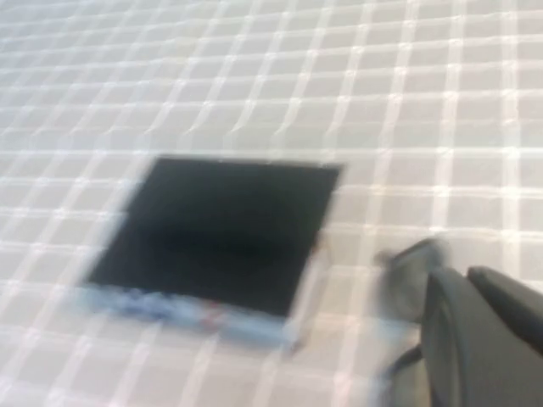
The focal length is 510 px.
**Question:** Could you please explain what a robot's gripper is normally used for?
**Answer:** It is normally used for grasping, holding and moving objects.

**Question:** Can you tell how far the case at x=216, y=230 is from the camera (millimeters)? Return JSON.
**Answer:** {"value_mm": 376}

**Question:** Does the spot at pixel x=482, y=114 fall at a range of less than 1000 mm from the camera? Return JSON.
**Answer:** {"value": true}

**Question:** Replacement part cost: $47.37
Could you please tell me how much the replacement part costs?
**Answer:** The replacement part costs $47.37.

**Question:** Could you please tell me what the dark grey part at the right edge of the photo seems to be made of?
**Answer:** It seems to be made of a hard or rubbery plastic, though the blur makes it hard to be certain.

**Question:** How much distance separates the camera from the spot at pixel x=104, y=269 (millimeters)? Return JSON.
**Answer:** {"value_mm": 385}

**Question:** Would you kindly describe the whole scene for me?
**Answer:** A black-topped, box-like rectangular object with a pale bluish front edge rests on a light surface marked with a grid of white lines. Dark grey parts, likely belonging to a gripper, reach in from the lower right. The picture is rather blurry.

**Question:** I'd like the distance from the camera to the spot at pixel x=504, y=389. Answer in millimeters. Return JSON.
**Answer:** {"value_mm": 65}

